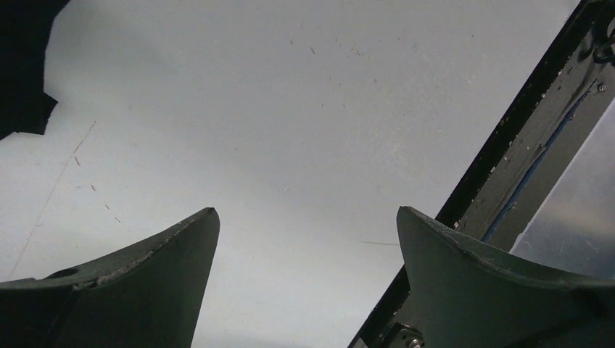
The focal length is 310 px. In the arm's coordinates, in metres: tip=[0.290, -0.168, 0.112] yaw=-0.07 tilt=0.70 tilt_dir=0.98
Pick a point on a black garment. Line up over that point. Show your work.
Black garment: at (26, 14)
Spot straight below the gripper: (255, 164)
Gap right in the picture ≈ -0.115 m
Gap up in the picture ≈ 0.093 m
Picture right, in the arm's axes = (cos(yaw), sin(yaw)) = (cos(-0.07), sin(-0.07)) = (0.998, -0.070)
Picture up, in the arm's axes = (-sin(yaw), cos(yaw)) = (0.070, 0.998)
Move = gap right × picture right + gap up × picture up = -0.115 × (0.998, -0.070) + 0.093 × (0.070, 0.998) = (-0.108, 0.101) m
New position = tip + move = (0.290, -0.168) + (-0.108, 0.101) = (0.182, -0.067) m
Length of the move = √((-0.108)² + 0.101²) = 0.148 m
Lined up before the move (within 0.02 m)? 0.148 ≥ 0.02, so no
